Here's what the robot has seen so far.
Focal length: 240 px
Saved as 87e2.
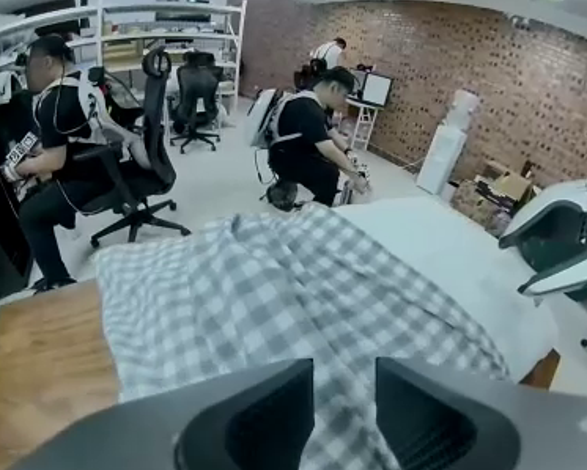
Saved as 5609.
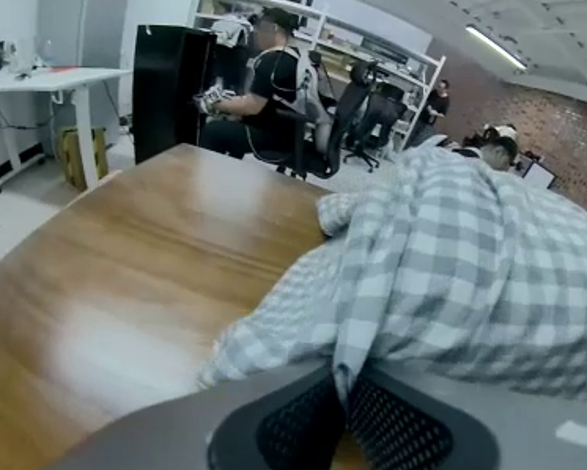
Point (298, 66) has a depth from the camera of 1.11 meters.
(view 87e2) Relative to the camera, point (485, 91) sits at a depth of 2.02 meters.
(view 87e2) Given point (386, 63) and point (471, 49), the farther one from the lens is point (386, 63).
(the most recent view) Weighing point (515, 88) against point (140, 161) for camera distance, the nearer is point (140, 161).
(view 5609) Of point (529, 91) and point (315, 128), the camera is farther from point (529, 91).
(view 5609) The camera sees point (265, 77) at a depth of 1.13 meters.
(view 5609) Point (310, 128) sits 1.34 meters from the camera.
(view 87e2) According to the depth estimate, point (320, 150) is 1.40 meters from the camera.
